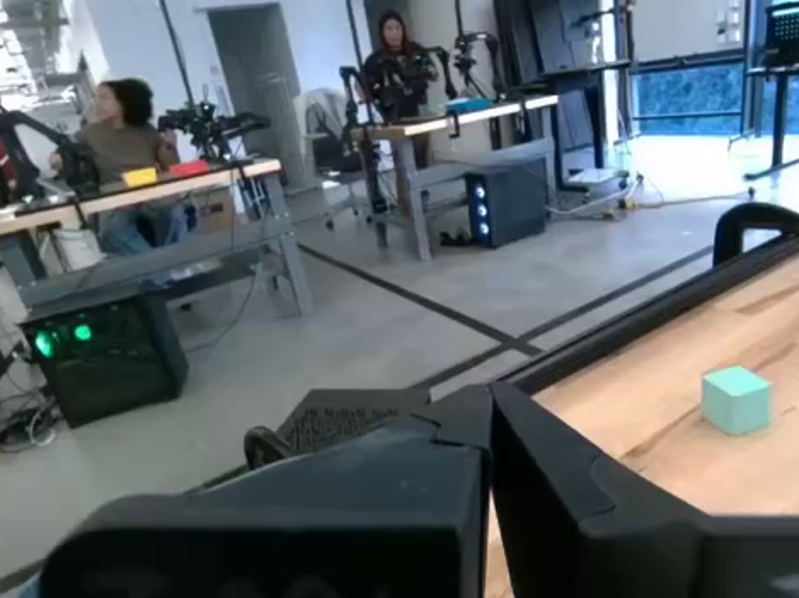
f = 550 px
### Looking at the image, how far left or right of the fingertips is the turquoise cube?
18.2cm to the right

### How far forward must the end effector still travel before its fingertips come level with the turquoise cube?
about 21.6cm

